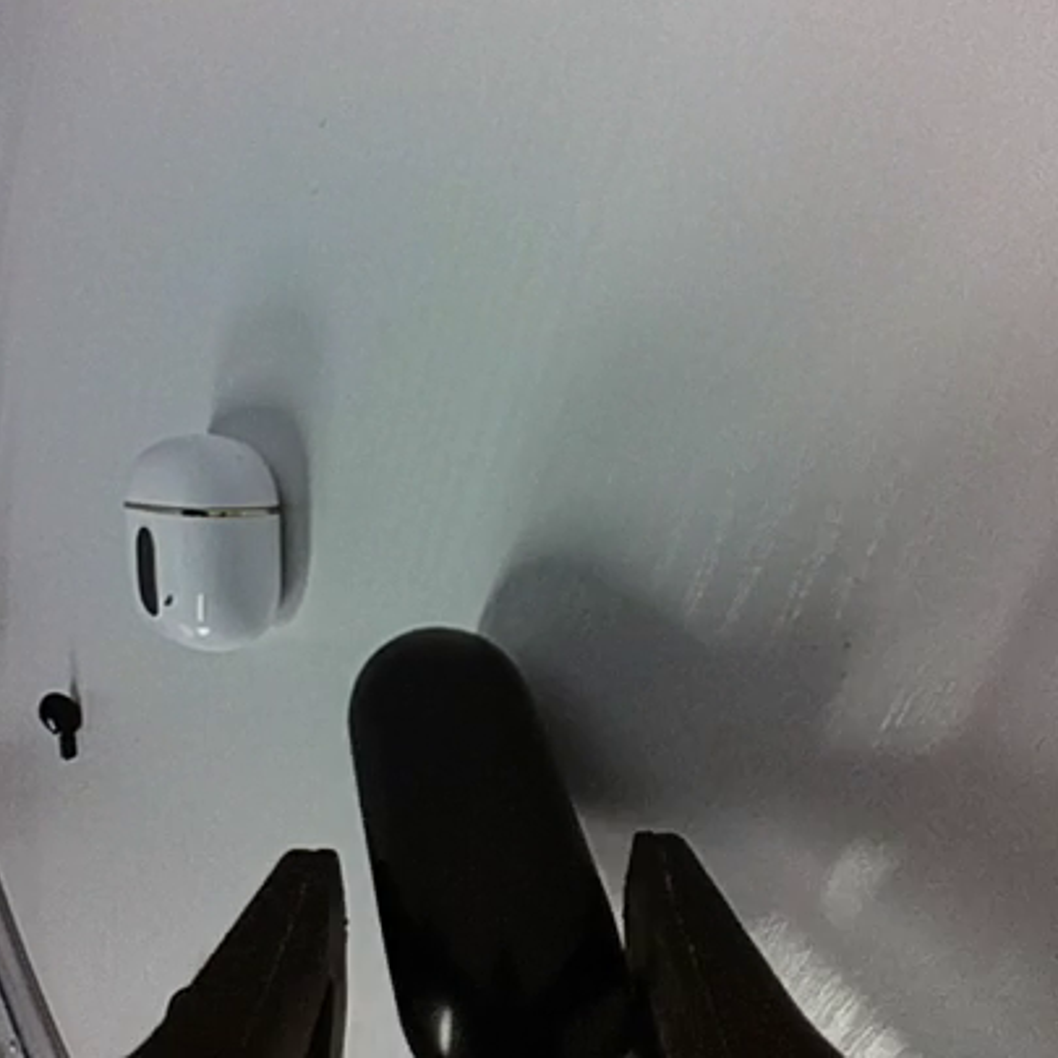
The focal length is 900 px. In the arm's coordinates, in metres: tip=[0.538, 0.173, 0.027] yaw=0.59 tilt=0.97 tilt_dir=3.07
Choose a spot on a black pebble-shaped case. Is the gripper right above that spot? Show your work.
Black pebble-shaped case: pixel (471, 824)
Going straight down, the gripper lands at: (472, 890)
Offset right in the picture ≈ 0.005 m
Offset up in the picture ≈ 0.011 m
Picture right, in the arm's axes = (cos(yaw), sin(yaw)) = (cos(0.59), sin(0.59)) = (0.831, 0.556)
Picture up, in the arm's axes = (-sin(yaw), cos(yaw)) = (-0.556, 0.831)
Move = offset right × picture right + offset up × picture up = 0.005 × (0.831, 0.556) + 0.011 × (-0.556, 0.831) = (-0.002, 0.012) m
Target = tip + move = (0.538, 0.173) + (-0.002, 0.012) = (0.536, 0.185) m
Length of the move = √((-0.002)² + 0.012²) = 0.012 m
Lined up (within 0.02 m)? 0.012 < 0.02, so yes
